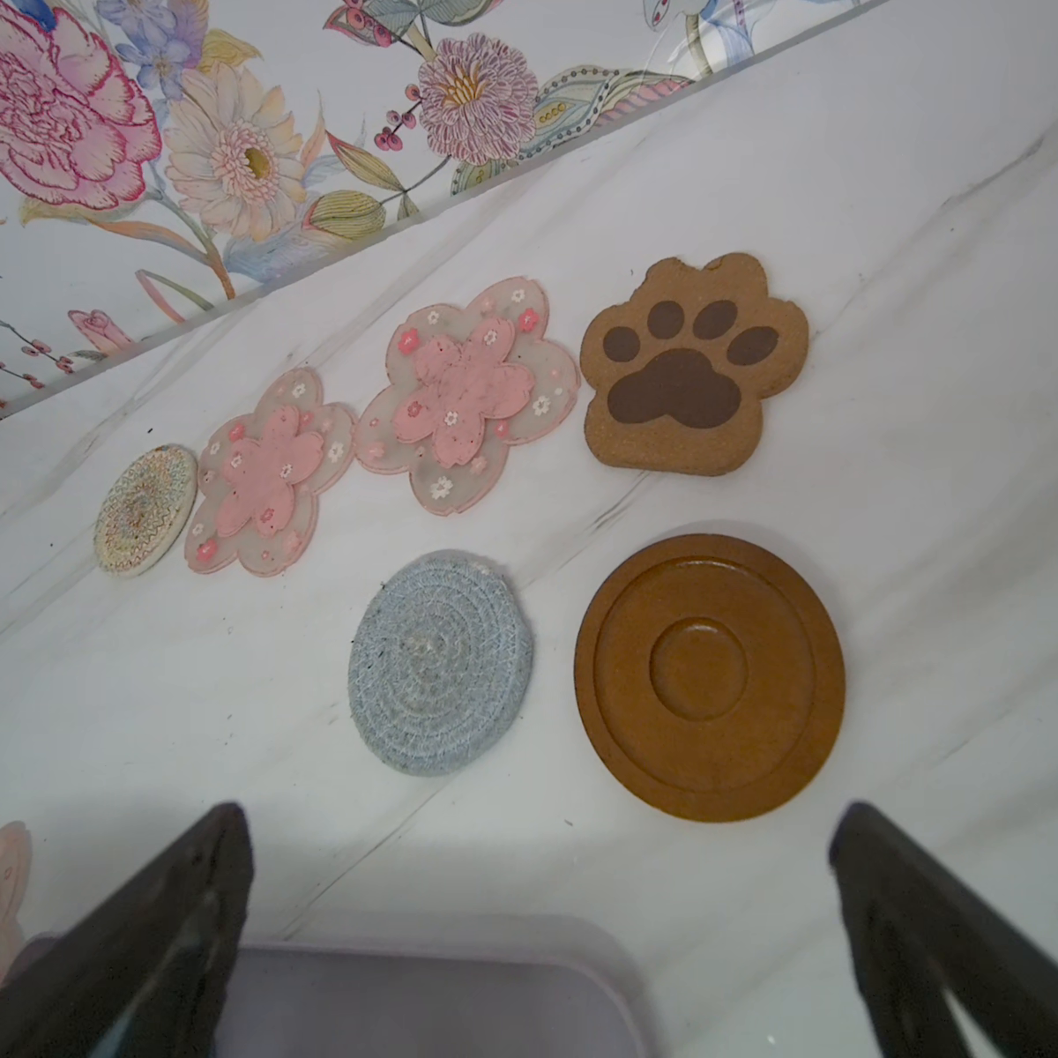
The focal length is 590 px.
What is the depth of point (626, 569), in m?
0.274
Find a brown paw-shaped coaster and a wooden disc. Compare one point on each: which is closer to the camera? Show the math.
Brown paw-shaped coaster: pixel (701, 346), depth ≈ 30.6 cm
Wooden disc: pixel (707, 648), depth ≈ 25.1 cm
Compare the depths: 25.1 < 30.6
Closer to the camera: wooden disc
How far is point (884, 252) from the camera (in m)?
0.289
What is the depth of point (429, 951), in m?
0.247
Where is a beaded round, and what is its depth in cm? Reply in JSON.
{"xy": [148, 501], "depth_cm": 46.4}
